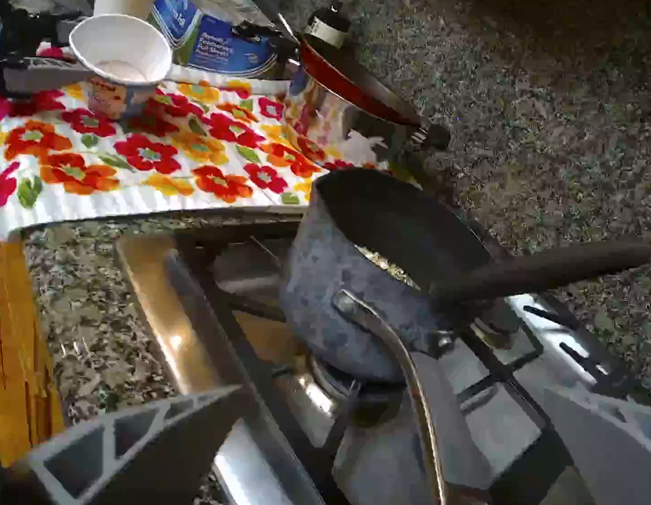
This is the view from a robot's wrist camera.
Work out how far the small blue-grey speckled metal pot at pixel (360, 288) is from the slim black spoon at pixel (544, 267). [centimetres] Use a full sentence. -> The 3D distance between the small blue-grey speckled metal pot at pixel (360, 288) and the slim black spoon at pixel (544, 267) comes to 11.3 cm.
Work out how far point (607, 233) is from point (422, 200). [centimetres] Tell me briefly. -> The 3D distance between point (607, 233) and point (422, 200) comes to 36.8 cm.
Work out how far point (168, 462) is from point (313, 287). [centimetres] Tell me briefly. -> The 3D distance between point (168, 462) and point (313, 287) comes to 21.3 cm.
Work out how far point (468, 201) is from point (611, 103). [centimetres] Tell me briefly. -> The 3D distance between point (468, 201) and point (611, 103) comes to 27.1 cm.
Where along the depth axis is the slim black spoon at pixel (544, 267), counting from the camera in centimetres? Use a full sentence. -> Seen from the camera, the slim black spoon at pixel (544, 267) lies at a depth of 18.4 cm.
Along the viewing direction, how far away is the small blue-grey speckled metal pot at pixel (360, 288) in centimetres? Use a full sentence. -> The distance between the camera and the small blue-grey speckled metal pot at pixel (360, 288) comes out to 26.5 cm.
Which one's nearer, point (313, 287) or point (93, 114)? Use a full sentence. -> Between point (313, 287) and point (93, 114), the one closer to the camera is point (313, 287).
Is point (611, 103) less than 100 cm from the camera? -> yep
